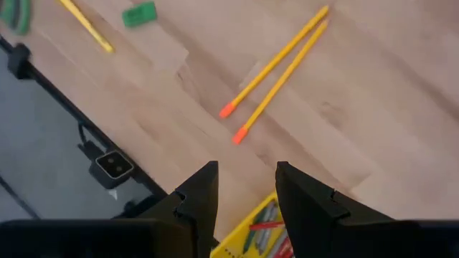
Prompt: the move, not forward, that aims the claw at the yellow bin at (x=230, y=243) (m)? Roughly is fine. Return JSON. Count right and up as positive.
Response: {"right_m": -0.01, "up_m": -0.19}

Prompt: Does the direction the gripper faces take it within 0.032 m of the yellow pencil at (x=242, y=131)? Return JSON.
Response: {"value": false}

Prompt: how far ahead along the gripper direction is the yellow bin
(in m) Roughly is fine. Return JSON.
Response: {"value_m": 0.14}

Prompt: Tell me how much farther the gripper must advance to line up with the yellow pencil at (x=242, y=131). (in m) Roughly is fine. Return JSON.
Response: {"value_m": 0.19}

